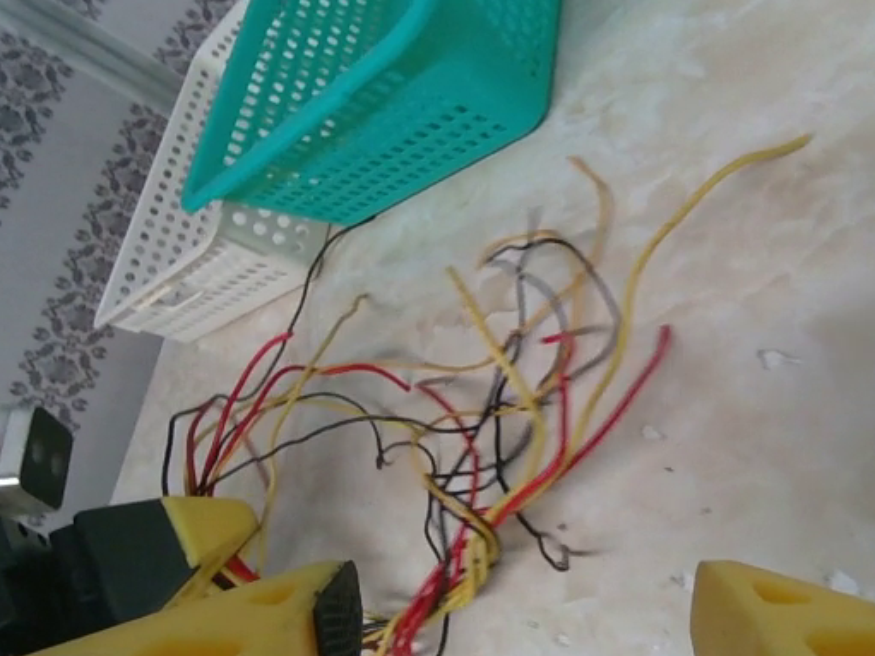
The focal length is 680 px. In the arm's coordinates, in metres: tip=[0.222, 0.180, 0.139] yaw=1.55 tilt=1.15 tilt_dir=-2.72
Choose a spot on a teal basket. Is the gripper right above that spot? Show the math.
Teal basket: pixel (392, 59)
Going straight down, the gripper lands at: (868, 653)
Error right in the picture ≈ -0.097 m
Error up in the picture ≈ 0.224 m
Picture right, in the arm's axes = (cos(yaw), sin(yaw)) = (cos(1.55), sin(1.55)) = (0.021, 1.000)
Picture up, in the arm's axes = (-sin(yaw), cos(yaw)) = (-1.000, 0.021)
Move = error right · picture right + error up · picture up = -0.097 · (0.021, 1.000) + 0.224 · (-1.000, 0.021) = (-0.226, -0.092) m
Goal = tip + move = (0.222, 0.180) + (-0.226, -0.092) = (-0.004, 0.088) m
Distance to move = √((-0.226)² + (-0.092)²) = 0.244 m
Lined up (within 0.02 m)? 0.244 ≥ 0.02, so no
